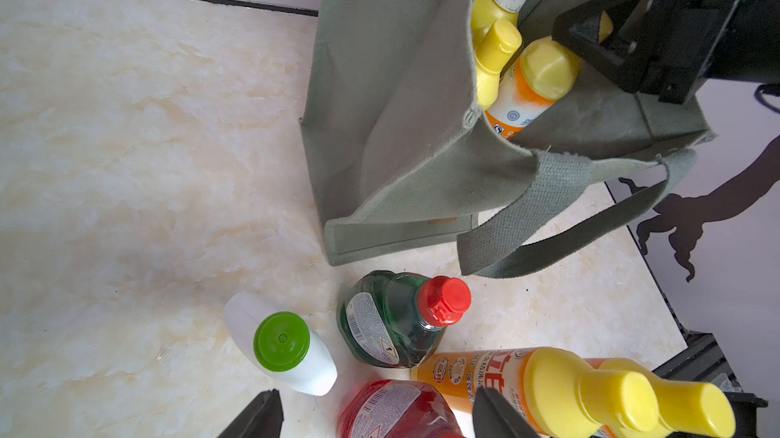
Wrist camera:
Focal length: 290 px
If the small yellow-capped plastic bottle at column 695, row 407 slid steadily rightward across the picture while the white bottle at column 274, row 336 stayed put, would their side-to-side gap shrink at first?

no

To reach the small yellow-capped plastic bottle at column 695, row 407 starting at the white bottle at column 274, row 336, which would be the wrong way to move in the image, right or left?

left

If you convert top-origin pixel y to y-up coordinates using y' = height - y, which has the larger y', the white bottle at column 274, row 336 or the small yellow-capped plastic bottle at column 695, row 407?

the white bottle

